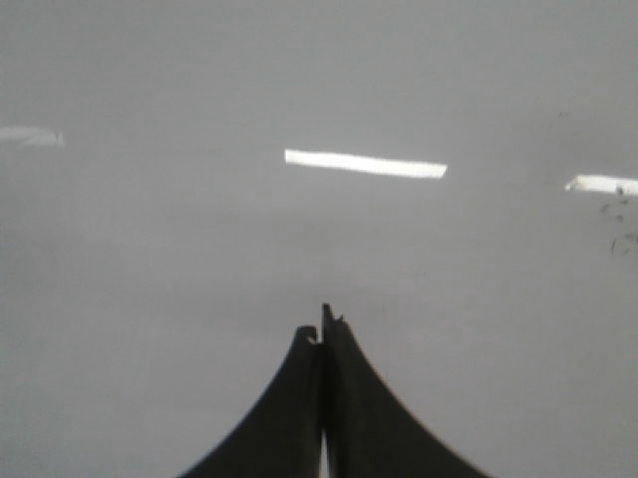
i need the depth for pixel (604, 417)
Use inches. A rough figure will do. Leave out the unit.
16
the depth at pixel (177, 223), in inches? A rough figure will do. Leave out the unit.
16
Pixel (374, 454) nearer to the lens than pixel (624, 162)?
Yes
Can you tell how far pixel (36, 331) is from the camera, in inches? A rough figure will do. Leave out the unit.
17
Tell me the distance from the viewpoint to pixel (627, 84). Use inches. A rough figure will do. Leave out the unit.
16
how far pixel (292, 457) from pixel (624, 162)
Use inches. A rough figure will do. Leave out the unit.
17
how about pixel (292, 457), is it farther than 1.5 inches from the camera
Yes
